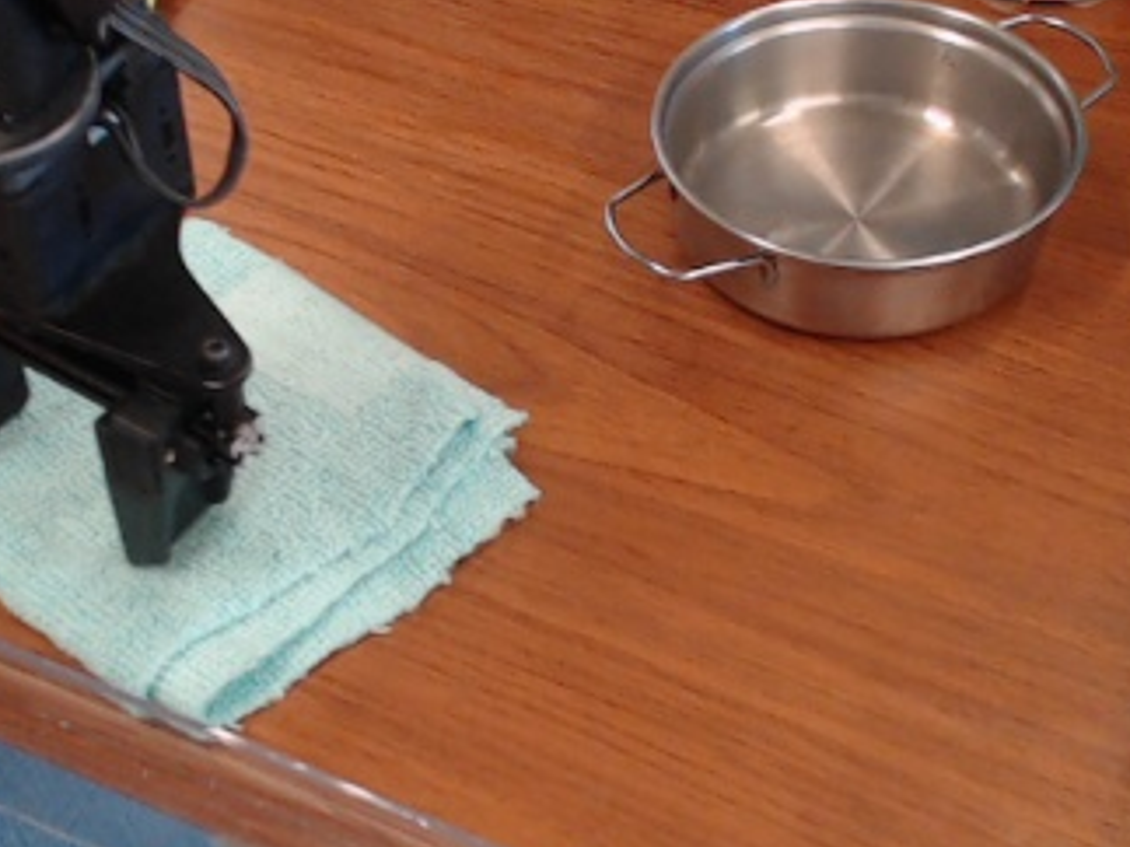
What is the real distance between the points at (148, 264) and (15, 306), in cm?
2.6
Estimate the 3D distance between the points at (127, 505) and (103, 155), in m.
0.07
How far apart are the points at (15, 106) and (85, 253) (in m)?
0.04
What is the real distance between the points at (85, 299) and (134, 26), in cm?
5.3
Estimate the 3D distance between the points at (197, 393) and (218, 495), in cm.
4.8
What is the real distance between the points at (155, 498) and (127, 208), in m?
0.06
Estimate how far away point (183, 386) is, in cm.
40.1
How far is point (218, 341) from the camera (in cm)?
39.4
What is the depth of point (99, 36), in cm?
36.7
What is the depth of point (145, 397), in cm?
40.3
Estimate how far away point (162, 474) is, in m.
0.41
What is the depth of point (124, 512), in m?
0.42
